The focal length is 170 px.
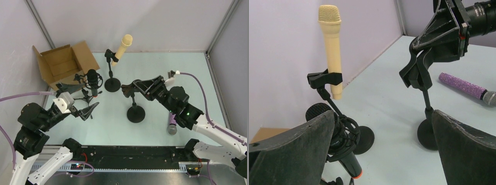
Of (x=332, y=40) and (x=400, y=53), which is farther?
(x=400, y=53)

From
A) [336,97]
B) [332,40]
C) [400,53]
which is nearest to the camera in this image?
[332,40]

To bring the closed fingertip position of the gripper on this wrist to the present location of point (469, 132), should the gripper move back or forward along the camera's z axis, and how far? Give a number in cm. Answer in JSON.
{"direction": "back", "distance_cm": 6.1}

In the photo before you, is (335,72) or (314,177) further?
(335,72)

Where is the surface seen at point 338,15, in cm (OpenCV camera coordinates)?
(-7.3, -16.8, 36.8)

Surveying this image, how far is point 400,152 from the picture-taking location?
531 millimetres

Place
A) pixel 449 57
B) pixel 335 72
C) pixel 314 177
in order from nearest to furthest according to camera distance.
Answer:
1. pixel 314 177
2. pixel 449 57
3. pixel 335 72

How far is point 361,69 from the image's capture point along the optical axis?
0.951 meters

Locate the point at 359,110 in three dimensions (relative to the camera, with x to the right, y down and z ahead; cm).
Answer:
(-5.6, 7.6, 72.7)

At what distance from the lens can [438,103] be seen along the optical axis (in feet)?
1.997

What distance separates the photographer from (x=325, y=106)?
277 millimetres

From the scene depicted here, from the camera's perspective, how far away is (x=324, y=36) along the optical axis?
380 millimetres

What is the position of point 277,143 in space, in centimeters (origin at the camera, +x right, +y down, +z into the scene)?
(-4.4, 2.4, 8.0)

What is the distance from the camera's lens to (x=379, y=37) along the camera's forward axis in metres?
0.971

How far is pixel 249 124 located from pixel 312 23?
462 millimetres

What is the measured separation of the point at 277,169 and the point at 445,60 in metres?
0.321

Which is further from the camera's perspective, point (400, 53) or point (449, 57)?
point (400, 53)

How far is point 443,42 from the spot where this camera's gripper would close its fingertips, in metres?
0.200

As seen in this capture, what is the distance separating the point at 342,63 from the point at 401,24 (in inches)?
19.44

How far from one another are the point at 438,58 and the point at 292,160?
30.3cm

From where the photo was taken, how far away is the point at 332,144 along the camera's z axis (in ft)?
0.947

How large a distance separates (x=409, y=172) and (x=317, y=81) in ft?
1.186

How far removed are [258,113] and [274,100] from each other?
6.9 cm

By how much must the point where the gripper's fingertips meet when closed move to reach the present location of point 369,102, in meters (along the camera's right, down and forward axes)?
(-0.022, 0.023, 0.593)

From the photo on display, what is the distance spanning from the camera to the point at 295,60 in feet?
2.294

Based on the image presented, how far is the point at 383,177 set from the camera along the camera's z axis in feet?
1.621

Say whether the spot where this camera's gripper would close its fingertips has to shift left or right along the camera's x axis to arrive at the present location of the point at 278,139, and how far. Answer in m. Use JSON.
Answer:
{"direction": "left", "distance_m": 0.057}
